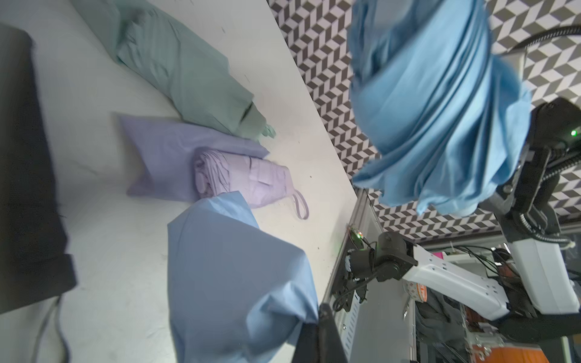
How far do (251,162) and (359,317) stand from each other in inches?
16.05

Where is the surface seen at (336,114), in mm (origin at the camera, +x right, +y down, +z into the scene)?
(93, -234, 637)

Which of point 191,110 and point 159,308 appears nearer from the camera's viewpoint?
point 159,308

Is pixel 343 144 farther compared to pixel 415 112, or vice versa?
pixel 343 144

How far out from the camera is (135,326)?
17.4 centimetres

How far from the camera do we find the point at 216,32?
0.334 m

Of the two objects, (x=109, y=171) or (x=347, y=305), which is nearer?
(x=109, y=171)

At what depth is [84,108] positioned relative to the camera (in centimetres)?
18.2

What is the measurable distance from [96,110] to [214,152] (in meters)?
0.104

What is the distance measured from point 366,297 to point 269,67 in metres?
0.554

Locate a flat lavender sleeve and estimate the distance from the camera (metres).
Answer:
[157, 157], 0.207 metres

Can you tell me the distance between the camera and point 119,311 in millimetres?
169

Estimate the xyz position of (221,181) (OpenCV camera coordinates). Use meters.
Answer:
(-0.099, -0.013, 0.235)

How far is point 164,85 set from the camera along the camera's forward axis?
22.1cm

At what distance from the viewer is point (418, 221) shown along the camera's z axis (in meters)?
0.709

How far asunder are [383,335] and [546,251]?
404 mm

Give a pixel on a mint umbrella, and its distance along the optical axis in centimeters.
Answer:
[188,72], 22.5 centimeters

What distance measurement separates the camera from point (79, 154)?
17.2 cm

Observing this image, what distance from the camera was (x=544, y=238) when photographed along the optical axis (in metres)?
0.260
